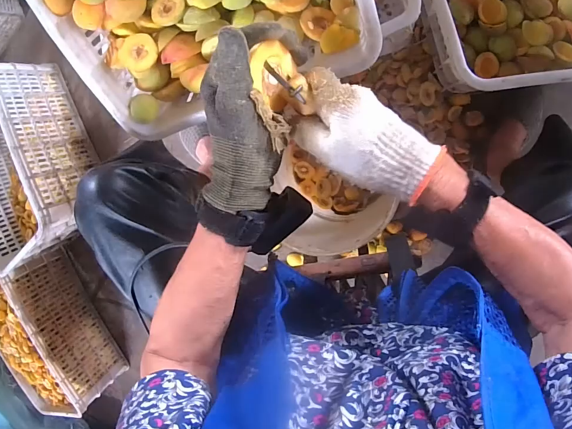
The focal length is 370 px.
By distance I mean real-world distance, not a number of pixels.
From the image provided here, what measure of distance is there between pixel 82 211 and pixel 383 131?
348 millimetres

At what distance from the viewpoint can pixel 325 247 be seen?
1.910 ft

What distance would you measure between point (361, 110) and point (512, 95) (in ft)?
1.75

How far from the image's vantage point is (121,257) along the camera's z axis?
15.57 inches

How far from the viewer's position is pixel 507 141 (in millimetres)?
583

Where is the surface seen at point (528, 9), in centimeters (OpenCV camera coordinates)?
(37.8, -31.5, 40.7)

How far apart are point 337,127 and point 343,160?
0.084 feet

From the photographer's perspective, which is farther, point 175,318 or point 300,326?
point 300,326

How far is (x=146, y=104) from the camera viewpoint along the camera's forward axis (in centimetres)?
45.0

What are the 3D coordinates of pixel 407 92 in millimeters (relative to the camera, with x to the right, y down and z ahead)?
(222, -223, 616)

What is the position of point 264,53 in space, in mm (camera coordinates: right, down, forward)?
(-17, -127, 268)

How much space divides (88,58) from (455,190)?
43.4 centimetres

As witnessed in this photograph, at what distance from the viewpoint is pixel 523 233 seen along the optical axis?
0.24 metres

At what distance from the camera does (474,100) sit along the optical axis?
2.102ft

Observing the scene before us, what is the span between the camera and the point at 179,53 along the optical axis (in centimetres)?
41.2

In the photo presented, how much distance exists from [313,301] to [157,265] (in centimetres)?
18.4

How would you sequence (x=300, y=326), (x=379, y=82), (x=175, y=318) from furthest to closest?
(x=379, y=82) → (x=300, y=326) → (x=175, y=318)

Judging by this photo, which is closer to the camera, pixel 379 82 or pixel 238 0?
pixel 238 0

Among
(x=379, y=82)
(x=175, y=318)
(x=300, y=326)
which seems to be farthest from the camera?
(x=379, y=82)

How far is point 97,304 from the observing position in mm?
1034

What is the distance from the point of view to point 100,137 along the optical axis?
35.91 inches

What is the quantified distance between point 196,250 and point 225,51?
0.17 meters
